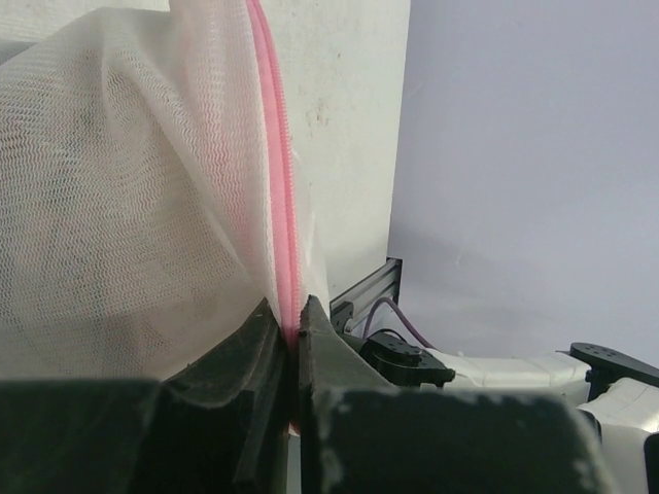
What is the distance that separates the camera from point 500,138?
0.67 m

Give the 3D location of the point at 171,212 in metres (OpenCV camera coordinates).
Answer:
(-0.055, -0.012, 0.151)

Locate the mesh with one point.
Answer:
(81, 206)

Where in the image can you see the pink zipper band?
[285, 206]

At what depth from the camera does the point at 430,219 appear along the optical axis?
73.7 cm

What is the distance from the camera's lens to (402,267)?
77.9cm

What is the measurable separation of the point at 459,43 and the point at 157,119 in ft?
2.08

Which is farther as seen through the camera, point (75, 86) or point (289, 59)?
point (289, 59)

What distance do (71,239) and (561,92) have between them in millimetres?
655

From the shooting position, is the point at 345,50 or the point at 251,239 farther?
the point at 345,50

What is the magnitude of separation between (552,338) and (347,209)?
398mm

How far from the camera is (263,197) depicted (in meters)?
0.12

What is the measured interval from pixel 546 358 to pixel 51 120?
0.55 meters

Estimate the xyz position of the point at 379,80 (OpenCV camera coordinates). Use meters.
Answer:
(0.064, -0.214, 0.578)

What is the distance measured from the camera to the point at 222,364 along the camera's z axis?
85mm

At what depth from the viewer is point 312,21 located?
41.0 cm

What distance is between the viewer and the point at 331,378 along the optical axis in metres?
0.08

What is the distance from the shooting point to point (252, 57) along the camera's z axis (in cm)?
12.0

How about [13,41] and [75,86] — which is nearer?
[75,86]
